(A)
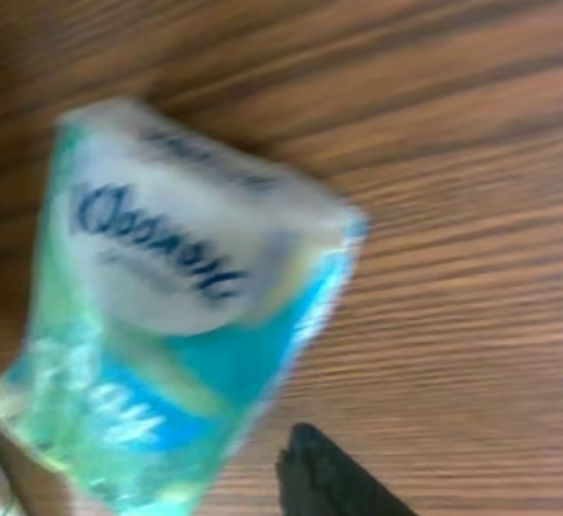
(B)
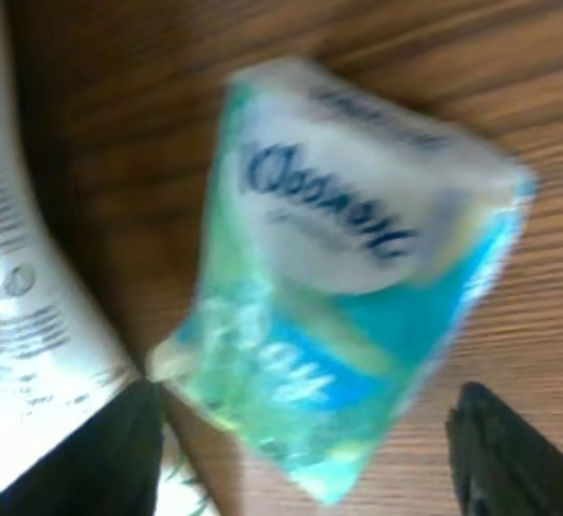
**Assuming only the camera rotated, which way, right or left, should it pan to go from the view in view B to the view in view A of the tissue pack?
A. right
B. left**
A. right

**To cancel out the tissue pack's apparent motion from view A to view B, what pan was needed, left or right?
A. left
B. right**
B. right

